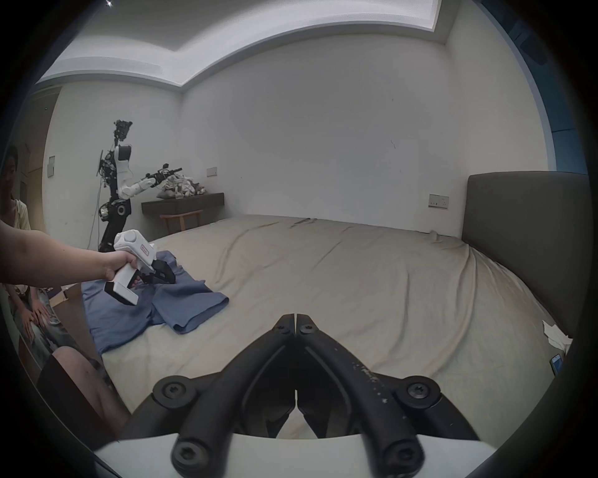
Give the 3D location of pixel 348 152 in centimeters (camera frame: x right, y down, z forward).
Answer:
(37.5, -66.8, 121.9)

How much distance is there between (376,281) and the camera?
526 mm

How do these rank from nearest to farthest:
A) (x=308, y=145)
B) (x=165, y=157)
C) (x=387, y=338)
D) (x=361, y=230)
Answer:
(x=387, y=338)
(x=361, y=230)
(x=308, y=145)
(x=165, y=157)

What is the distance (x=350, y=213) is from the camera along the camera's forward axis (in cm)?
134.7

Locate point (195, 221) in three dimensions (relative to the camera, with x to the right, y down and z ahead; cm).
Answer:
(-106.6, -18.4, 162.5)

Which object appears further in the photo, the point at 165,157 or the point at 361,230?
the point at 165,157

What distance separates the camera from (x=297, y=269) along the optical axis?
61.0 centimetres

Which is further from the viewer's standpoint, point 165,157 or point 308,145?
point 165,157

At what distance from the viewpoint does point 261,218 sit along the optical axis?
4.765 feet

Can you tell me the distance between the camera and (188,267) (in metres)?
0.59

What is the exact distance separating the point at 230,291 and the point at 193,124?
2.33 m

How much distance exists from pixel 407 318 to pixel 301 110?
62.25 inches

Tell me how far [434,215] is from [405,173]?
1.292 feet

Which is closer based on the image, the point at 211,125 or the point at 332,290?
the point at 332,290

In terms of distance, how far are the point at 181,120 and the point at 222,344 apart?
2.81 meters

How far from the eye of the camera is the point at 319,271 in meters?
0.59

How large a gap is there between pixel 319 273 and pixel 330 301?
0.16 metres

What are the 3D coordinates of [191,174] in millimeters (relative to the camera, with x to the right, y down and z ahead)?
(-1365, -830, 1881)

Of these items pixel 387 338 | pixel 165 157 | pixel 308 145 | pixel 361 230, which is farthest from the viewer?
pixel 165 157

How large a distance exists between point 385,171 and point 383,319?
115.1 cm

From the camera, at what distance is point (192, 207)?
4.641ft

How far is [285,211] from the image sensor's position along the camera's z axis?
5.082ft

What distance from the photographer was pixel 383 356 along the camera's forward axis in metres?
0.26
